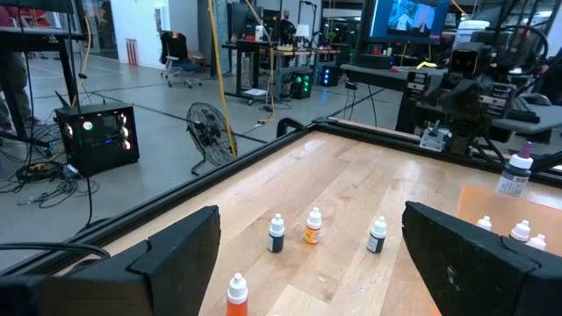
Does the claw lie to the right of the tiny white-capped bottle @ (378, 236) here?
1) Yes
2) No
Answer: 2
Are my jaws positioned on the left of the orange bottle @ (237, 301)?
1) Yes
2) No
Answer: 2
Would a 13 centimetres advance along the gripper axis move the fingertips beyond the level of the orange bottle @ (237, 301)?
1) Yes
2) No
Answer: 1
